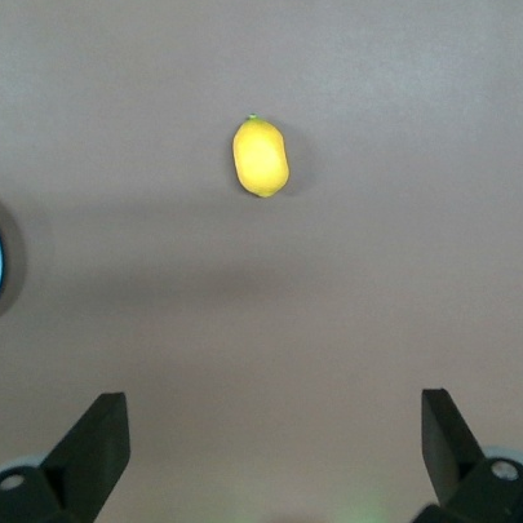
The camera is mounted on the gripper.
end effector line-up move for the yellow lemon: left: 1.5 in, up: 2.8 in
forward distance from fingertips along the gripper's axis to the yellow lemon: 15.3 in
